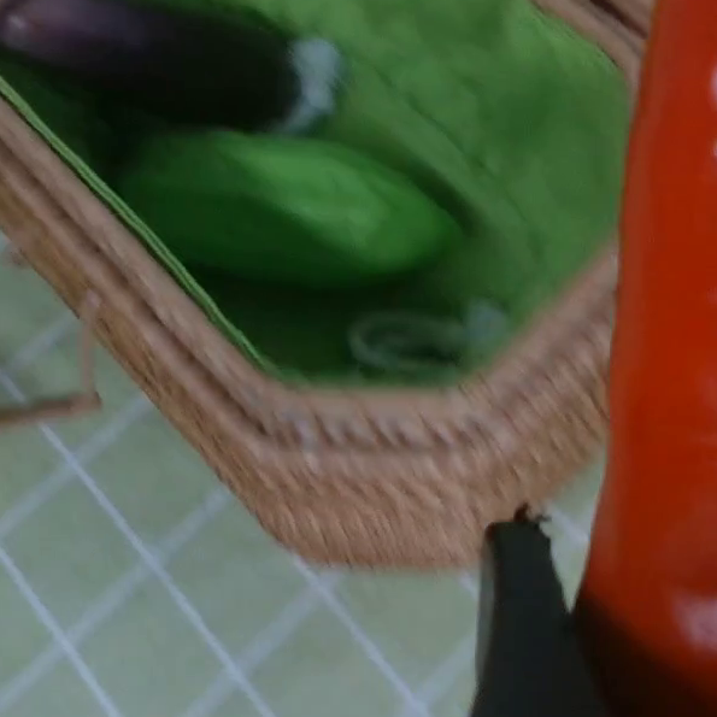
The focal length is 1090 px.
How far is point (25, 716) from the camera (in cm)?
37.8
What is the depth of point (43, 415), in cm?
42.7
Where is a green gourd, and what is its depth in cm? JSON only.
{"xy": [282, 211], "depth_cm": 39.4}
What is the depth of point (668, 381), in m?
0.09
